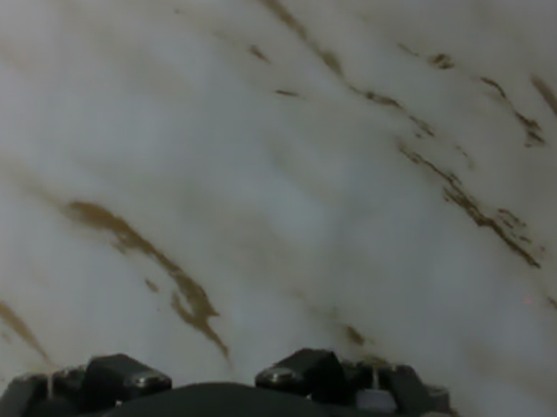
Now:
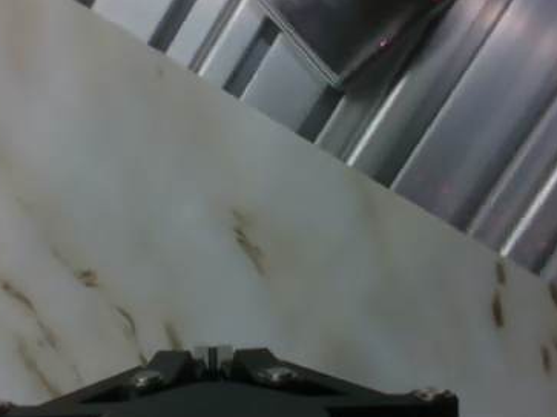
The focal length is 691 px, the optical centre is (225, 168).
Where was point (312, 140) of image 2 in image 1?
out of view
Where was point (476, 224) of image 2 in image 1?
out of view
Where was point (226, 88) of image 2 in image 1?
out of view
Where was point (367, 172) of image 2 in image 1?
out of view
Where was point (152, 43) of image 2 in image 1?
out of view
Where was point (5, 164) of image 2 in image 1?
out of view
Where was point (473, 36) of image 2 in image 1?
out of view
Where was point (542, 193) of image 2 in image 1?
out of view
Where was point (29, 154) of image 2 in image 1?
out of view
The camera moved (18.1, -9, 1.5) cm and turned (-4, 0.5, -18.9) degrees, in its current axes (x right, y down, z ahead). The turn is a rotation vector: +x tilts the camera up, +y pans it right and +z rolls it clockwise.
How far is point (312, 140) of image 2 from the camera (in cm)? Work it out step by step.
Match in image 1: out of view, so can't triangulate
Depth by eye ≈ 31.3 cm
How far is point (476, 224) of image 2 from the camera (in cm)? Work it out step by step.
Match in image 1: out of view, so can't triangulate
Depth by eye ≈ 31.1 cm
